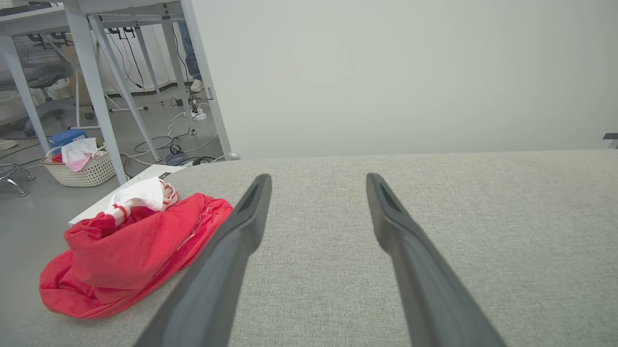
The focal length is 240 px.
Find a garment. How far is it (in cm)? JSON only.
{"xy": [125, 251], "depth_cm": 19.7}
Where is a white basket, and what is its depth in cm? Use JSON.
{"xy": [89, 177], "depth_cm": 105.6}
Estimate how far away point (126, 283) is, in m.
0.200
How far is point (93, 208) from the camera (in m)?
0.688
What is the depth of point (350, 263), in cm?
25.3
